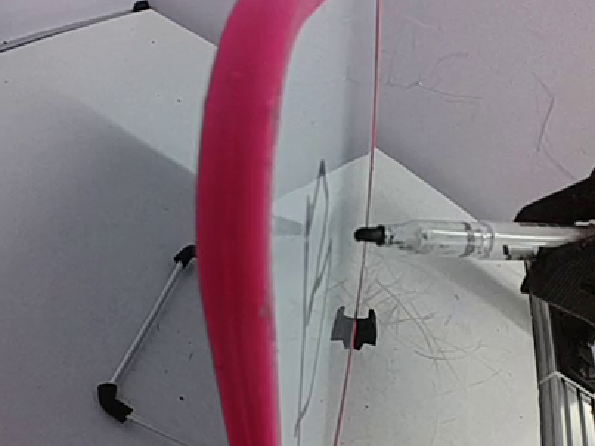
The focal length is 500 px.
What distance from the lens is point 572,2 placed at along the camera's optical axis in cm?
57.9

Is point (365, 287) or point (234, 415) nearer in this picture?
point (234, 415)

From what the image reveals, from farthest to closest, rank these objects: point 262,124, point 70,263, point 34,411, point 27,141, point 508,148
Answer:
1. point 508,148
2. point 27,141
3. point 70,263
4. point 34,411
5. point 262,124

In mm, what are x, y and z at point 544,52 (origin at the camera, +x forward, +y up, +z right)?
(626, 242, 348)

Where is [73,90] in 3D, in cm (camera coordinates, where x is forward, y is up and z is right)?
(48.0, 14.1, -23.4)

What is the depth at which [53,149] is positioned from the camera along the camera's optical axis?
16.00 inches

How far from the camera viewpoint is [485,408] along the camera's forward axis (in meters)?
0.437

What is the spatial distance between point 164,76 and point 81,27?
15.6cm

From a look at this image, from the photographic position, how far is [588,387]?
52.3cm

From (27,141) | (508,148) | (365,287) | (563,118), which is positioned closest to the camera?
(27,141)

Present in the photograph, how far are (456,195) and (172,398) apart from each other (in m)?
0.600

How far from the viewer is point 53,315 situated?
0.971 feet

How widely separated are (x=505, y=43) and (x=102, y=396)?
656 mm

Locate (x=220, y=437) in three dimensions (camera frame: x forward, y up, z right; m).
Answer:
(0.295, -0.135, -0.048)

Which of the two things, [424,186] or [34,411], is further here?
[424,186]

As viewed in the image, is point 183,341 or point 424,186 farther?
point 424,186

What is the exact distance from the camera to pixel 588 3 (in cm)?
57.2

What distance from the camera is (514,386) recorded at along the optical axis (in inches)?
19.10

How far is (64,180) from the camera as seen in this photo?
0.386 metres

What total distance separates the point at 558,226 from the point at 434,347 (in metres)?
0.367

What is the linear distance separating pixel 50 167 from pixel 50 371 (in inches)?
7.55

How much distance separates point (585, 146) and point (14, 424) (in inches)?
30.25

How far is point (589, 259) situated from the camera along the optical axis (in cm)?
11.9
